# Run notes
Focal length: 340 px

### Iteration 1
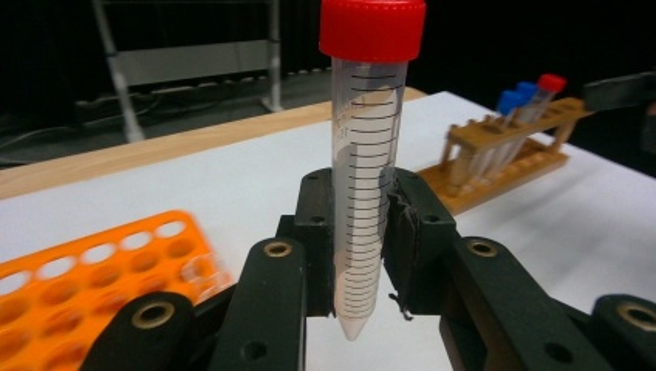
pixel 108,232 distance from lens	228mm.

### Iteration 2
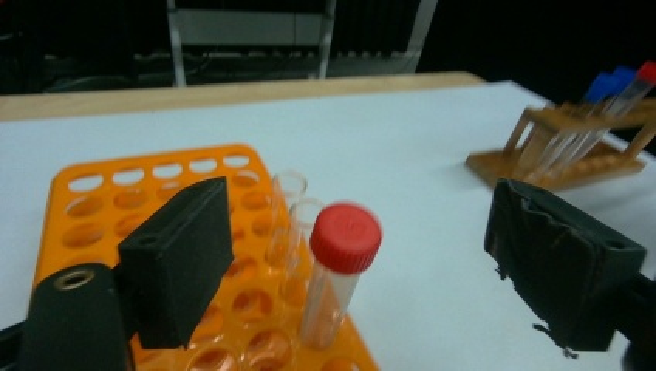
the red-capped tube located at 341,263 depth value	95mm.

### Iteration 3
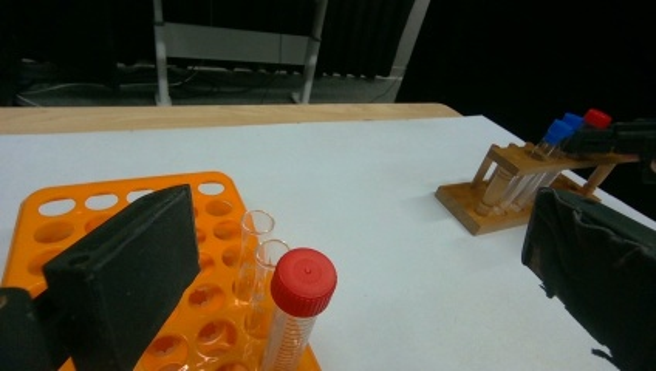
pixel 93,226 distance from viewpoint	199mm.
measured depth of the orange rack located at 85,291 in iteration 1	193mm.
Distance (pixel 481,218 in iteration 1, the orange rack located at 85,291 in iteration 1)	342mm.
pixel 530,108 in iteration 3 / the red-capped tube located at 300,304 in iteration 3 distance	1195mm.
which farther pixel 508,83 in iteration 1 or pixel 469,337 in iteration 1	Pixel 508,83 in iteration 1.
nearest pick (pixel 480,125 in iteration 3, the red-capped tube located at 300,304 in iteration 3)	The red-capped tube located at 300,304 in iteration 3.
